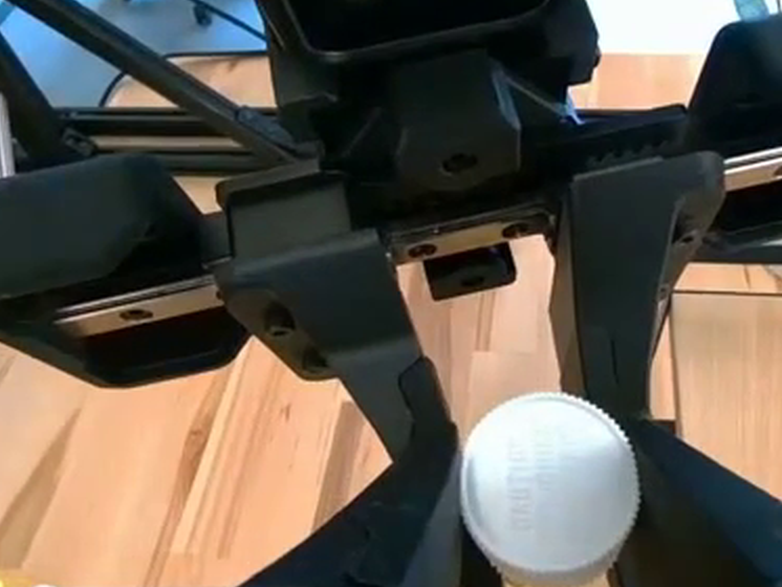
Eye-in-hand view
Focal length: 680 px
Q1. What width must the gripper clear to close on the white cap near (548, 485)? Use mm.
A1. 25 millimeters

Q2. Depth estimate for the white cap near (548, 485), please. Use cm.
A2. 9.4 centimeters

